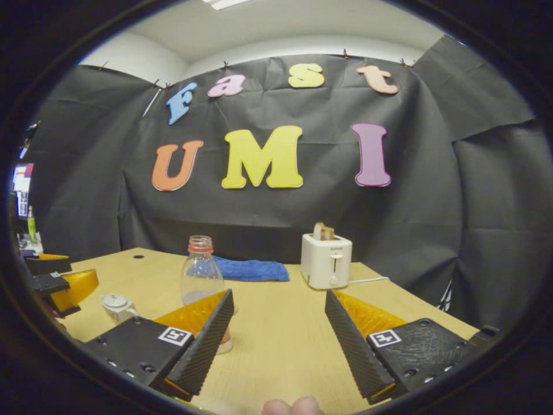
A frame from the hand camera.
distance camera the spot at pixel [184, 151]
Report lengths in mm. A rough figure will do.
Looks like 833 millimeters.
Is the spot at pixel [291, 154] more in the foreground than the spot at pixel [370, 277]? (Y/N)
N
Which is nearer in depth, the spot at pixel [289, 326] or the spot at pixel [305, 181]?
The spot at pixel [289, 326], by the look of it.
